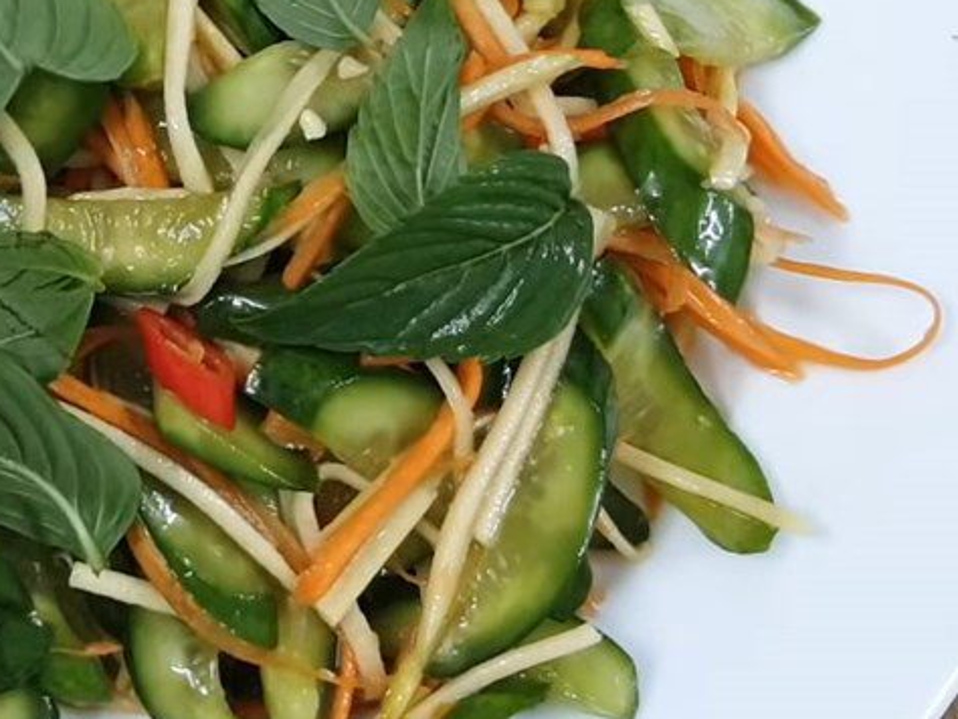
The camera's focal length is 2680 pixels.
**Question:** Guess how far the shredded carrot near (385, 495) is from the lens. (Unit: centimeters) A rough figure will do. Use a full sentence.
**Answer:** Seen from the camera, the shredded carrot near (385, 495) lies at a depth of 46 centimeters.

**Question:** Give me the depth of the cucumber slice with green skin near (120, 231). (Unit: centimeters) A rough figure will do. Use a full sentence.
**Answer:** The camera is separated from the cucumber slice with green skin near (120, 231) by 47 centimeters.

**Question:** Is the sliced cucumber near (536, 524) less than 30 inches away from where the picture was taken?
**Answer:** Yes.

